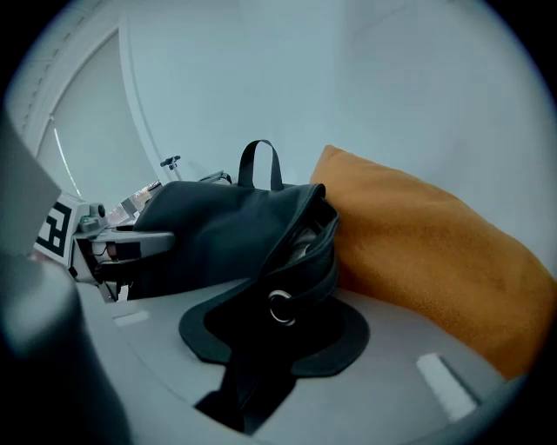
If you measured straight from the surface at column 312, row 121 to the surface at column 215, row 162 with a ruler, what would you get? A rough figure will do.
~77 centimeters
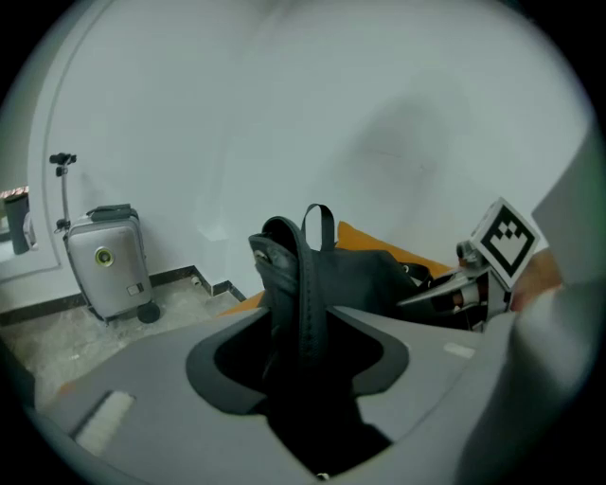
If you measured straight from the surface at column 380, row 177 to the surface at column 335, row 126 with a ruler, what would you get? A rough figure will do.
~24 centimeters
